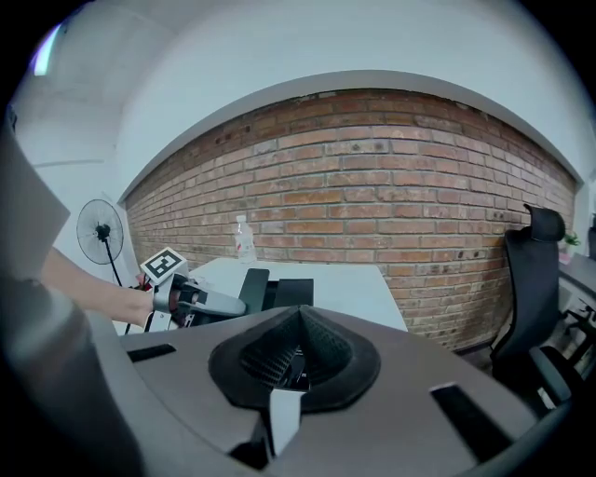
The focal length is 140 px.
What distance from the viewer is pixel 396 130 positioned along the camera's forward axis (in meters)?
0.384

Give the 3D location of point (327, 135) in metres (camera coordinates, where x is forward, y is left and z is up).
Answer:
(0.462, -0.110, 0.389)

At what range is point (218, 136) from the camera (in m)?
0.587

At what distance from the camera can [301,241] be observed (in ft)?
1.934

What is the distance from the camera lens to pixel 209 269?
0.595m

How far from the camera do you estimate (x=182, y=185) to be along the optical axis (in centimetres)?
74.1

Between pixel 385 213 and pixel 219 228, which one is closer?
pixel 385 213

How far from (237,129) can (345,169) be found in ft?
1.781

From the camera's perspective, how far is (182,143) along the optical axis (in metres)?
0.592

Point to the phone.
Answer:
[254,290]

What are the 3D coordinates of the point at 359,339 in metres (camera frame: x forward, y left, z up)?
(0.061, -0.032, -0.054)

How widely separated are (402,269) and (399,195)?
29.7 cm

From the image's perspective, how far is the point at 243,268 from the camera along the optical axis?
59.4cm

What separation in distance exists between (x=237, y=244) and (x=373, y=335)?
1.625 feet

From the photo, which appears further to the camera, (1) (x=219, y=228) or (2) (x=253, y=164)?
(1) (x=219, y=228)

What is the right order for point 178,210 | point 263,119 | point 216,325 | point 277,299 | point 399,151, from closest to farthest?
point 216,325 → point 277,299 → point 399,151 → point 263,119 → point 178,210

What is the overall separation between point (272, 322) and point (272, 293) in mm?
193

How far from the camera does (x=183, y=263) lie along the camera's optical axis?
19.5 centimetres
